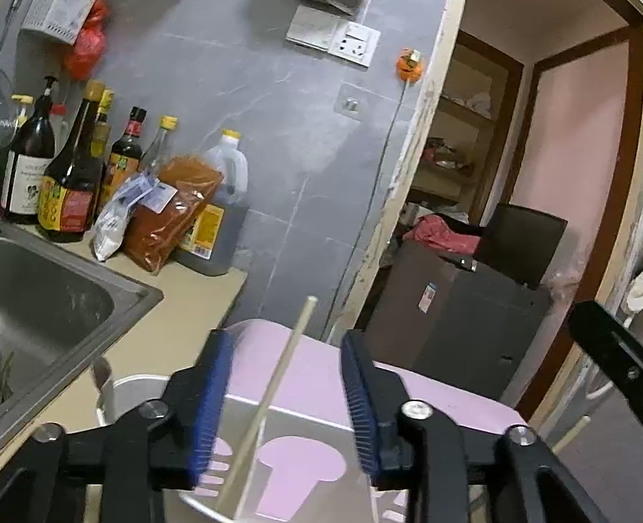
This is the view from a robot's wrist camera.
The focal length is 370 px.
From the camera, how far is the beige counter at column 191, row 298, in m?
0.512 metres or so.

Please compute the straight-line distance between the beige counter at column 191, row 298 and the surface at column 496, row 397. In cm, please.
Somewhere around 126.7 centimetres.

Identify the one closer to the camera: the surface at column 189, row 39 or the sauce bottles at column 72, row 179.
The sauce bottles at column 72, row 179 sits closer.

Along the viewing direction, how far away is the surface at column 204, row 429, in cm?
Close to 7.5 centimetres.

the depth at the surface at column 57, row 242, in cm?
The depth is 48.0 centimetres.

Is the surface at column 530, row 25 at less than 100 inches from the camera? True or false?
True

